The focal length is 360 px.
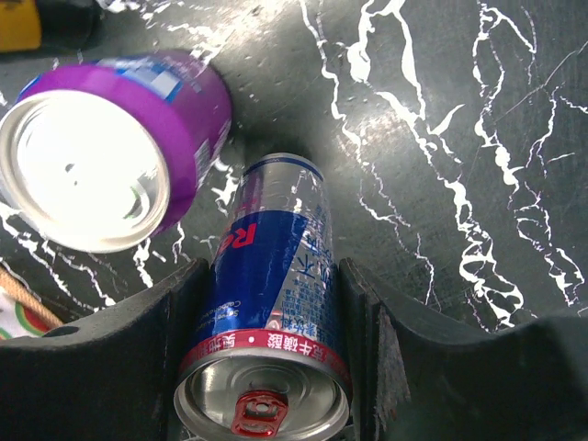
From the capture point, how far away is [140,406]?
0.242ft

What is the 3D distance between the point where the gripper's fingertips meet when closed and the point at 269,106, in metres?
0.11

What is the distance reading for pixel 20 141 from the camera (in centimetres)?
11.1

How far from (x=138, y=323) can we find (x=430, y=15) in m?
0.21

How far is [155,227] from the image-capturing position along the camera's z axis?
12.3 cm

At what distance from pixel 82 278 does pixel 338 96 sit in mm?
229

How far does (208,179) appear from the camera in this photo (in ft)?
0.78

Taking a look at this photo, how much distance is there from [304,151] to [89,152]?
0.14 metres

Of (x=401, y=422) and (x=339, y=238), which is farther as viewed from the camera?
(x=339, y=238)

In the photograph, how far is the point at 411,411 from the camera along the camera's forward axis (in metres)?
0.07

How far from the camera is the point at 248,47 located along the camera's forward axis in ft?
0.66

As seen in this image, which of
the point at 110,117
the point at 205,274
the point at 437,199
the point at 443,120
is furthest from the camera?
the point at 437,199

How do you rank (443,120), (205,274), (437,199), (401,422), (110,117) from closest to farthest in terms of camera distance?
1. (401,422)
2. (110,117)
3. (205,274)
4. (443,120)
5. (437,199)

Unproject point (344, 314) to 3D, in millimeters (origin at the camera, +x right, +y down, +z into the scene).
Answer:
(18, 32, 129)

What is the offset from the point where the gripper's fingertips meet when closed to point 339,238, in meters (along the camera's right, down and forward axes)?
(0.040, -0.006, 0.107)

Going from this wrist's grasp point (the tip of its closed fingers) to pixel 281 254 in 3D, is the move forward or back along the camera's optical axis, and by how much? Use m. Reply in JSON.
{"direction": "back", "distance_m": 0.028}

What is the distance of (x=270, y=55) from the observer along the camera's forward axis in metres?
0.20

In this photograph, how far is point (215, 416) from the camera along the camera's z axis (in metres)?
0.11

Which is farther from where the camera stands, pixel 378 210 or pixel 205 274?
pixel 378 210

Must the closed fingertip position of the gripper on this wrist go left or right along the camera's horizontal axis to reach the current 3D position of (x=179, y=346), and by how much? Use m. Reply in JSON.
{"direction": "left", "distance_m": 0.024}

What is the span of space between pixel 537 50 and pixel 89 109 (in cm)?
22.7

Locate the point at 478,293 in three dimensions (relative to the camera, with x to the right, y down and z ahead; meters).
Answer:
(0.143, 0.054, 0.279)

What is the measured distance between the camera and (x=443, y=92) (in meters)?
0.21

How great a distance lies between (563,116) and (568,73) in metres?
0.02

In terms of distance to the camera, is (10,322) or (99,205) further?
(10,322)

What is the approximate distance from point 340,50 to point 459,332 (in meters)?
0.17

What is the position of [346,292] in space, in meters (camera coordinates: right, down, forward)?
(0.018, 0.024, 0.126)
